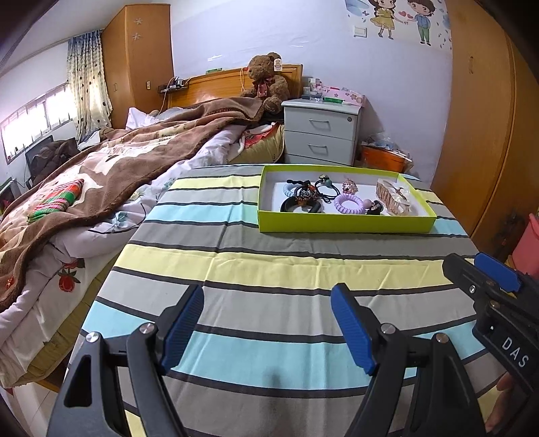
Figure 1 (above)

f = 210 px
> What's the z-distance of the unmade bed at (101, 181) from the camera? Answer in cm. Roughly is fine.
61 cm.
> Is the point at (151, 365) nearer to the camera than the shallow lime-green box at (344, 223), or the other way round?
The point at (151, 365) sits closer.
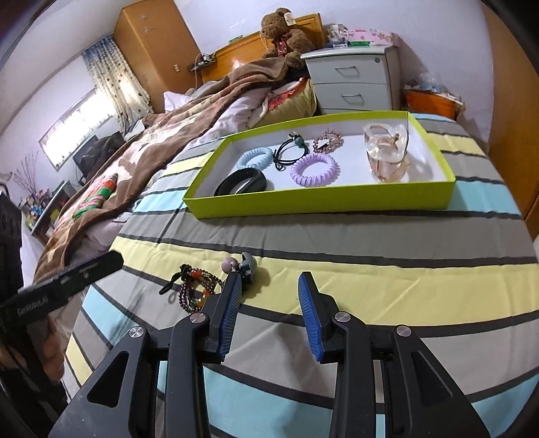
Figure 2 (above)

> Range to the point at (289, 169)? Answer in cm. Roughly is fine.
It's about 24 cm away.
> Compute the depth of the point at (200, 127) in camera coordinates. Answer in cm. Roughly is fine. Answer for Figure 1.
It's about 88 cm away.
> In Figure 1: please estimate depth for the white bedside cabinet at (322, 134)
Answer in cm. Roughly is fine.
About 95 cm.
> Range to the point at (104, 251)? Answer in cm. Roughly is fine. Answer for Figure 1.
Somewhere near 41 cm.
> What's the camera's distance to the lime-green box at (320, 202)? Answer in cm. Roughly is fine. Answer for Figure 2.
Looks like 17 cm.
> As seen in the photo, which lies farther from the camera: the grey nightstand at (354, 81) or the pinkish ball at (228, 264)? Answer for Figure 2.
The grey nightstand is the farther one.
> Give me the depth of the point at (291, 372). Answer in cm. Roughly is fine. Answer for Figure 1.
Looks like 14 cm.
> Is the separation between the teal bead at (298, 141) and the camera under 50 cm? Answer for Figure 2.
Yes.
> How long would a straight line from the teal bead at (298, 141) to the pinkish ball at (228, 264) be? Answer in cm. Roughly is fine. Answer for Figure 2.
Around 19 cm, point to point.
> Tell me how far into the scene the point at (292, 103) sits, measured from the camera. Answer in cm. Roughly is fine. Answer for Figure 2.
It's 83 cm away.
